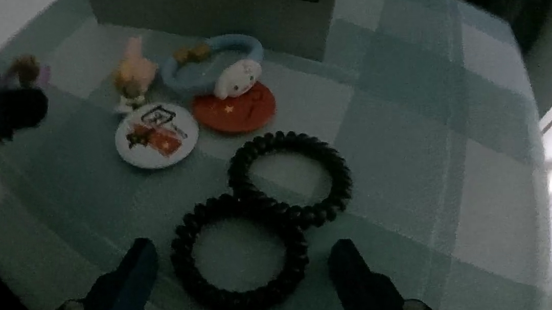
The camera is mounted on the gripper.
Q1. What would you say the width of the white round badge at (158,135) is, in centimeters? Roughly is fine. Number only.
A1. 4

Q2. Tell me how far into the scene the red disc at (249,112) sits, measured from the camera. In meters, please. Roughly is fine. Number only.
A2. 0.15

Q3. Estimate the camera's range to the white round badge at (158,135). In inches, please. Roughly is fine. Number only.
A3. 6

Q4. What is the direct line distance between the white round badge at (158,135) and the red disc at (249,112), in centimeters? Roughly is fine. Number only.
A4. 4

